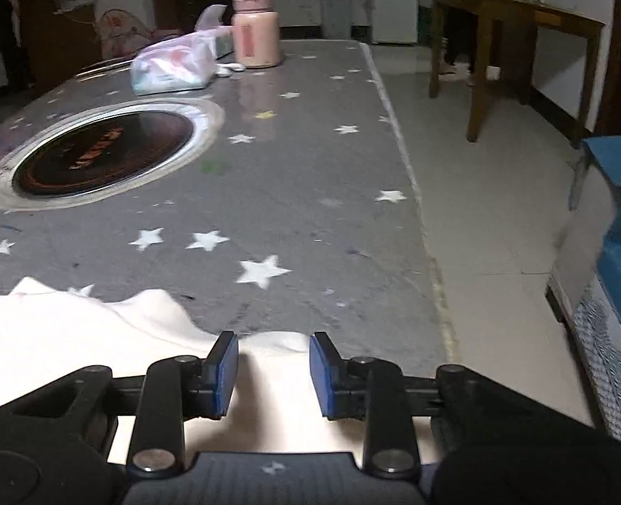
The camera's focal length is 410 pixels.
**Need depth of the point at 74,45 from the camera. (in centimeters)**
303.9

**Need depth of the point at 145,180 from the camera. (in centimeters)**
35.4

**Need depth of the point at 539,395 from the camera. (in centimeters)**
86.2

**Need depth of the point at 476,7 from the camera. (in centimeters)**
162.3

